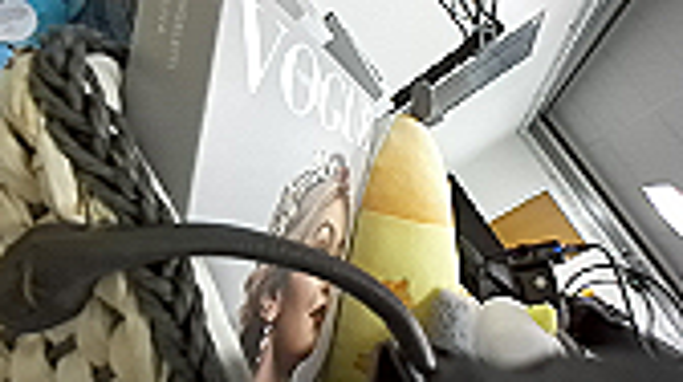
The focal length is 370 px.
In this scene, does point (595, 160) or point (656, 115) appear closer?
point (656, 115)

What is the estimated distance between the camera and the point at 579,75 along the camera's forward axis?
2656mm

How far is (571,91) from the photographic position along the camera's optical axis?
2.864 metres

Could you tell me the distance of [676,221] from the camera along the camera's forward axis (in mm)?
2644

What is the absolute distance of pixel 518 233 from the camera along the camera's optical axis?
11.362ft

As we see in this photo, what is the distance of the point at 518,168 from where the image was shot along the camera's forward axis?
350.6 centimetres

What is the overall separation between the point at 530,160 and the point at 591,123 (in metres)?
0.651

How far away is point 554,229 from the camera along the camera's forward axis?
3.366 metres

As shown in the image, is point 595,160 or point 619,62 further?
point 595,160

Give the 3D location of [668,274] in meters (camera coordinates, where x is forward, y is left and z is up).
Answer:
(3.153, -2.893, -0.638)

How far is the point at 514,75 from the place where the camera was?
199.3 centimetres

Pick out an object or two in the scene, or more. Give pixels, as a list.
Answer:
- dark loop handle (205, 249)
- basket (63, 253)

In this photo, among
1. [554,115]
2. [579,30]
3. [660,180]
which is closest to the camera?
[579,30]

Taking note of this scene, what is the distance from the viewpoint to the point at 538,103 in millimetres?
2712

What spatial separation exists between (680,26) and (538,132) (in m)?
1.780

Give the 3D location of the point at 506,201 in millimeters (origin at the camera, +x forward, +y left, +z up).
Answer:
(3531, -1644, 0)

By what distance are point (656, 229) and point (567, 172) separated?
2.659ft

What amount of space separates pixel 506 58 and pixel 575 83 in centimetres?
148.9
